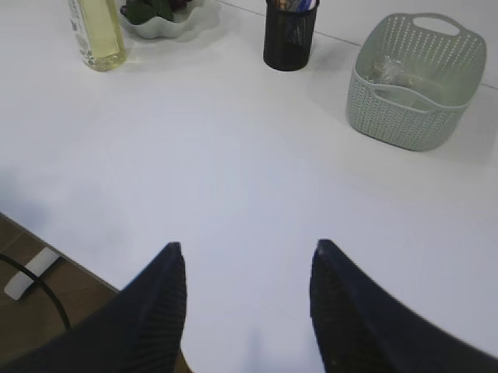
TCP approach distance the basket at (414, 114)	13.8 in
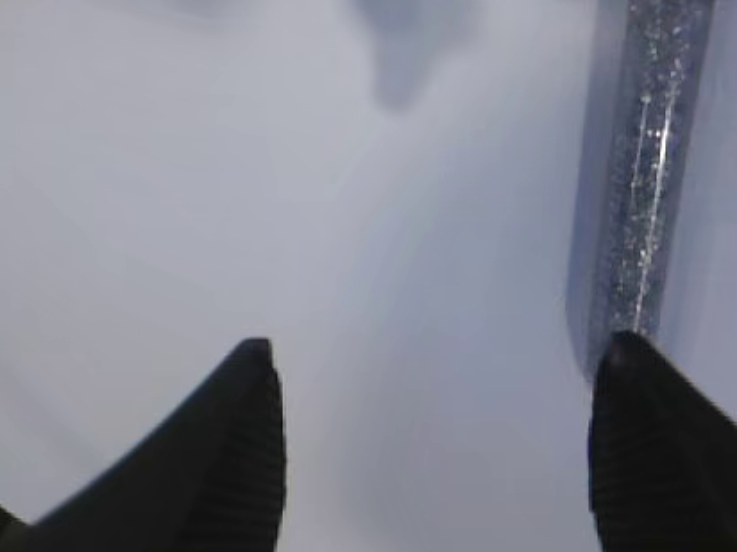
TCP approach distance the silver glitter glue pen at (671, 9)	1.7 in
